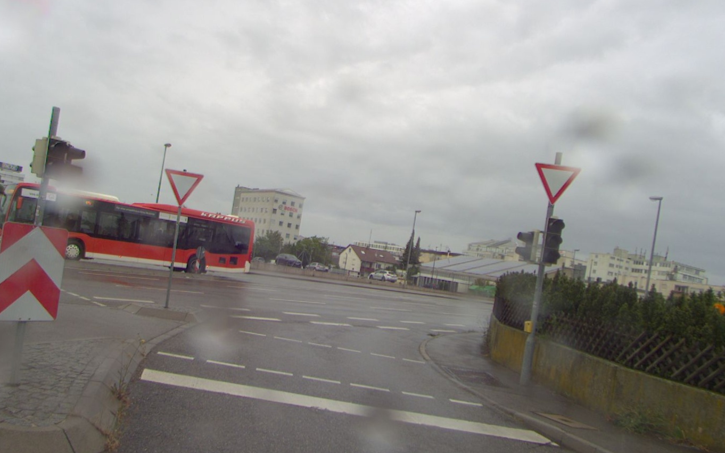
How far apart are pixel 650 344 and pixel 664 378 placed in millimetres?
475

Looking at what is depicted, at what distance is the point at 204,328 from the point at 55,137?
4.36m

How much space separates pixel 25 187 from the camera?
20.2 m

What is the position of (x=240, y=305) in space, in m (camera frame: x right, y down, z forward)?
(-3.87, 2.39, 16.16)

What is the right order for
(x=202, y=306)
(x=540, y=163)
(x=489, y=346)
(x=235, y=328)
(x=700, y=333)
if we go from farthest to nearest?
(x=489, y=346) → (x=202, y=306) → (x=235, y=328) → (x=540, y=163) → (x=700, y=333)

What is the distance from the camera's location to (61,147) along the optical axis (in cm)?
774

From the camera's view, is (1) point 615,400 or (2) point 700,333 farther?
(1) point 615,400

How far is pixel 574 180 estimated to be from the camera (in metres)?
10.2

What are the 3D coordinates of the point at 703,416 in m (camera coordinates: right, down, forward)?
(4.29, 2.32, 7.01)

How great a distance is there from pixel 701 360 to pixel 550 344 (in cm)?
326

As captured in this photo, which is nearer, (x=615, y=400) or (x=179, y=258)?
(x=615, y=400)

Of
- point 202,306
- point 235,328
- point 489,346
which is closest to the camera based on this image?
point 235,328

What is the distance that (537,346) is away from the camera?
1075 cm

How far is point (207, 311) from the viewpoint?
13127mm

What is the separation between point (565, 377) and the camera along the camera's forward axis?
9.62m

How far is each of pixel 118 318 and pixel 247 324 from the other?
10.6 feet

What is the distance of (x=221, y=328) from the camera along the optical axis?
10531 mm

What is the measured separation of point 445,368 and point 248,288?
551 inches

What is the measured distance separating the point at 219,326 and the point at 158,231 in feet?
52.7

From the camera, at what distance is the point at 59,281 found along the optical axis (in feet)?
13.4

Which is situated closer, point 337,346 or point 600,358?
point 600,358

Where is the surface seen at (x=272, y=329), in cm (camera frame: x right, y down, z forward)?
(-211, 230, 1195)

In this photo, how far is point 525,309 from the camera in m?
12.2
